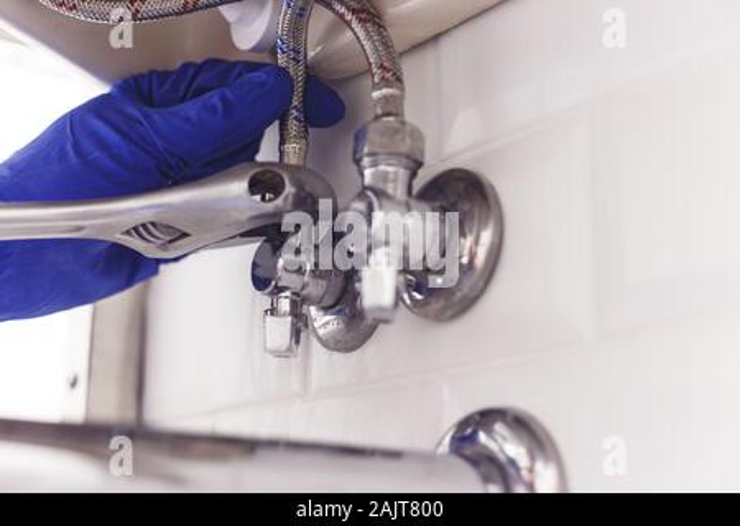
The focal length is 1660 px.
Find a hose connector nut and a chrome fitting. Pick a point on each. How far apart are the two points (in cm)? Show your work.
Hose connector nut: at (388, 140), depth ≈ 56.9 cm
Chrome fitting: at (285, 326), depth ≈ 61.9 cm
Difference in the image plane ≈ 7.6 cm
Depth difference = 61.9 - 56.9 = 5.0 cm
Distance = √(difference in the image plane² + depth difference²) = √(7.6² + 5.0²) = 9.1 cm
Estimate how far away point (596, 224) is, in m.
0.555
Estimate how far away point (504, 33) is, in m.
0.610
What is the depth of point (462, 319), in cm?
60.0
